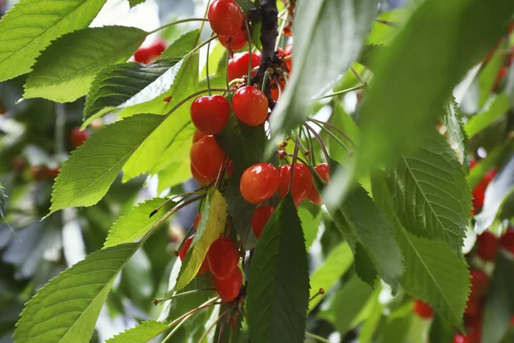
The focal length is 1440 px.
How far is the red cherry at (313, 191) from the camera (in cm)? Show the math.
Endpoints: (324, 162), (314, 203)
True size ≈ 2.4 cm
Size in pixels = √((324 − 314)² + (203 − 162)²) = 42 px
Depth = focal length × true size / size in pixels = 1440 × 2.4 / 42 = 82.3 cm
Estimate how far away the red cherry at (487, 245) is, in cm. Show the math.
Endpoints: (487, 230), (487, 260)
True size ≈ 2.5 cm
Size in pixels = 260 − 230 = 30 px
Depth = focal length × true size / size in pixels = 1440 × 2.5 / 30 = 120.0 cm
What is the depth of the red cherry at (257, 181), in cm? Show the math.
Endpoints: (260, 163), (260, 203)
True size ≈ 2.1 cm
Size in pixels = 203 − 163 = 40 px
Depth = focal length × true size / size in pixels = 1440 × 2.1 / 40 = 75.6 cm
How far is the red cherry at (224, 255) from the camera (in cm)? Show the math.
Endpoints: (222, 236), (222, 280)
True size ≈ 2.4 cm
Size in pixels = 280 − 236 = 44 px
Depth = focal length × true size / size in pixels = 1440 × 2.4 / 44 = 78.5 cm
